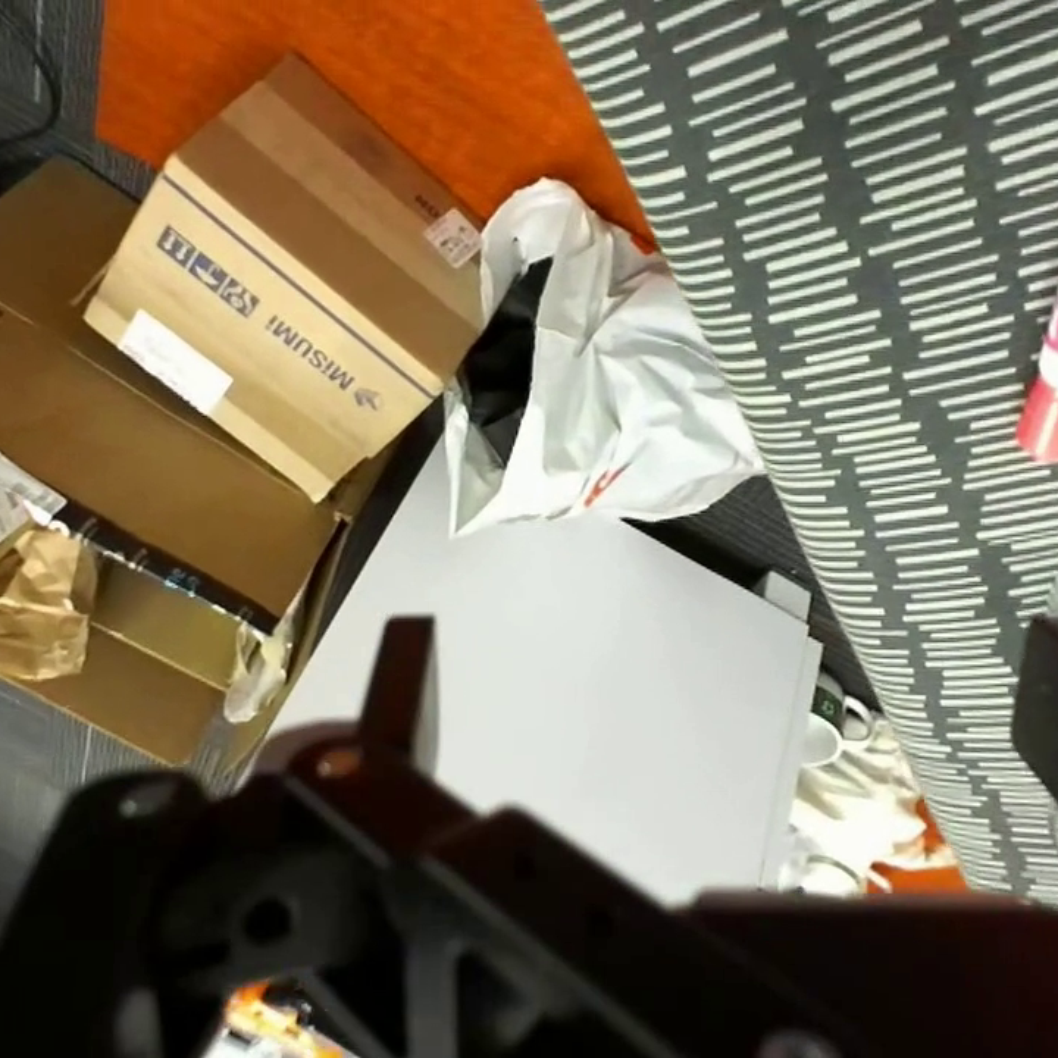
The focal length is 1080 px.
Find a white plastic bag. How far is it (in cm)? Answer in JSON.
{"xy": [609, 384], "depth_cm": 95.4}
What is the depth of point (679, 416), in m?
1.022
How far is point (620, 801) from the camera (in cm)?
99.7
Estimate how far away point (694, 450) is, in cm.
105.0
